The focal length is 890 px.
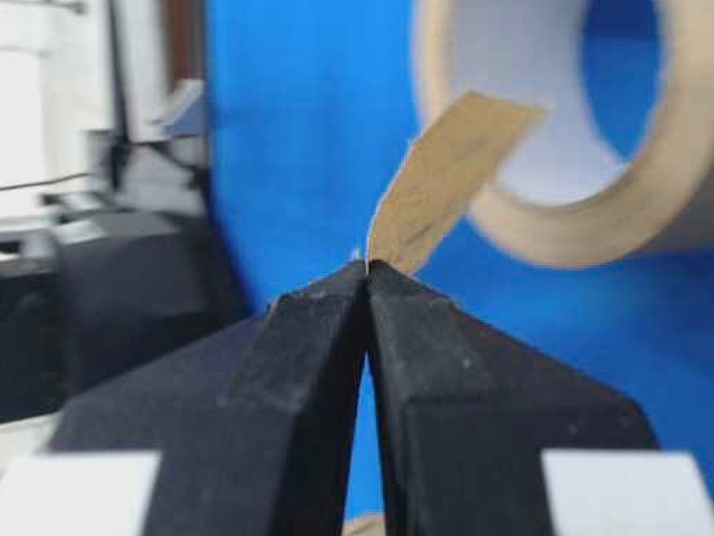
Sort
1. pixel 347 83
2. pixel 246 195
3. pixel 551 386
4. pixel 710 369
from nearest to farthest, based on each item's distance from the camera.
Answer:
pixel 551 386, pixel 710 369, pixel 347 83, pixel 246 195

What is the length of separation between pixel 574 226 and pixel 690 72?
4.6 cm

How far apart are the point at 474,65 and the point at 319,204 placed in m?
0.161

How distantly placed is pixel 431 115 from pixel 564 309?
0.241 ft

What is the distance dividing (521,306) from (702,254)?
72mm

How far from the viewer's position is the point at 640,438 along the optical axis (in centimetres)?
7.1

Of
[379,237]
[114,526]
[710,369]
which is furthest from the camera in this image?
[710,369]

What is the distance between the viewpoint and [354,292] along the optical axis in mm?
128

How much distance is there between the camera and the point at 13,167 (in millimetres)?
2969

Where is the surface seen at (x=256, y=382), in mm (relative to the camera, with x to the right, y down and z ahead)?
(-9, 11, 82)

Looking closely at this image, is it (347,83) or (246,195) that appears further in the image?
(246,195)

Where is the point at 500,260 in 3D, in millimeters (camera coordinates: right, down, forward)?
(47, -3, 291)

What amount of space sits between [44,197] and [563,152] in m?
0.484

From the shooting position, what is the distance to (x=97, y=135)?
24.73 inches

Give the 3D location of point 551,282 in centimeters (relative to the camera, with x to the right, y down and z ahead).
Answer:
(5.9, 0.4, 27.1)

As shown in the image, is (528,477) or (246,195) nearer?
(528,477)

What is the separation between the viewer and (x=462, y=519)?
6.4cm

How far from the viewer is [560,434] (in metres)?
0.071

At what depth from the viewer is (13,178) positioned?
297.9 cm

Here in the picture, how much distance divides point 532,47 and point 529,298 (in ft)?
0.262

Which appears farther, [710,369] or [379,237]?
[710,369]

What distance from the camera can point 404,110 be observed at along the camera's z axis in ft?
1.059

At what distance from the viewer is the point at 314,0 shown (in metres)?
0.366
